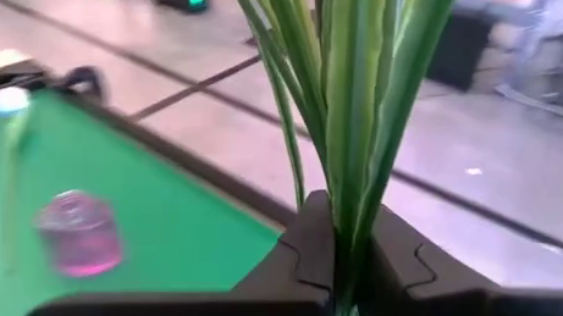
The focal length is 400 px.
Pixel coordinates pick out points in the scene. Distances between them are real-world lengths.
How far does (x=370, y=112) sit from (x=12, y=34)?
3.356 metres

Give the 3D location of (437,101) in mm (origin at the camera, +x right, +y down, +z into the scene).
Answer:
(1027, -371, 2557)

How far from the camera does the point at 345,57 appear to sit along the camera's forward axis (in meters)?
0.080

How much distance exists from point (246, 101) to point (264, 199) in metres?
1.855

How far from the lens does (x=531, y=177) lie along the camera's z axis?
199.1 cm

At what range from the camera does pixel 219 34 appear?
305.9cm

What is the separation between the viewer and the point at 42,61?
2482mm

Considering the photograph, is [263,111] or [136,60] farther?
[136,60]

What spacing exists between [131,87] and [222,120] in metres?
0.635

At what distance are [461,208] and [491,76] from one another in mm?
1623

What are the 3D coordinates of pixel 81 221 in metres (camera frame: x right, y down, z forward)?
(-0.185, 0.059, 0.374)

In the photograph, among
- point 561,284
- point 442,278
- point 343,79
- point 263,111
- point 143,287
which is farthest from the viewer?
point 263,111

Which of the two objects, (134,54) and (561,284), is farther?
(134,54)

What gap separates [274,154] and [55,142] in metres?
1.392

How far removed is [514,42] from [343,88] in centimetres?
337.6

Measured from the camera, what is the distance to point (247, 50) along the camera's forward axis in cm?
287.8

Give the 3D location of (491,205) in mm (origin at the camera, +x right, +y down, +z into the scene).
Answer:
(975, 220, 1806)

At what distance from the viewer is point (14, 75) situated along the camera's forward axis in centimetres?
67.3

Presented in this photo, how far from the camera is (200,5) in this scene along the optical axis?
335.4 centimetres

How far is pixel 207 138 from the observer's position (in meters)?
1.990

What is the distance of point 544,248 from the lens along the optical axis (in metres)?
1.623

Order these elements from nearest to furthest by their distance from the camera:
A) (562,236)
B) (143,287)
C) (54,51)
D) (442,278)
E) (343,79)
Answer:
1. (442,278)
2. (343,79)
3. (143,287)
4. (562,236)
5. (54,51)

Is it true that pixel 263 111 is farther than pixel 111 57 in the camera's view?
No
